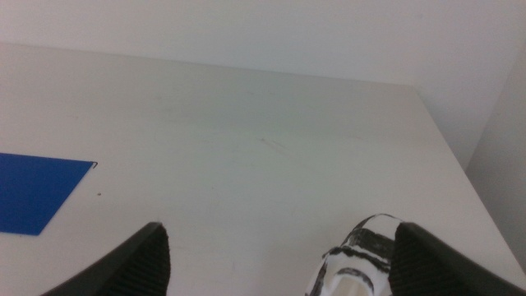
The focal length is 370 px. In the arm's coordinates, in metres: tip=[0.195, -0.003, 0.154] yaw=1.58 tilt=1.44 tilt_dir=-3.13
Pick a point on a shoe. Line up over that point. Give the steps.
Shoe: at (354, 262)
Spot straight below the gripper: below the image
Error right in the image ~ 0.047 m
Error up in the image ~ 0.064 m
Image right, in the arm's axes = (cos(yaw), sin(yaw)) = (cos(1.58), sin(1.58)) = (-0.009, 1.000)
Image up, in the arm's axes = (-sin(yaw), cos(yaw)) = (-1.000, -0.009)
Move = error right * image right + error up * image up = 0.047 * (-0.009, 1.000) + 0.064 * (-1.000, -0.009) = (-0.064, 0.046) m
Goal = tip + move = (0.195, -0.003) + (-0.064, 0.046) = (0.131, 0.043) m
Distance to move = sqrt((-0.064)**2 + 0.046**2) = 0.079 m
Lined up before moving (within 0.02 m)? 0.079 >= 0.02, so no
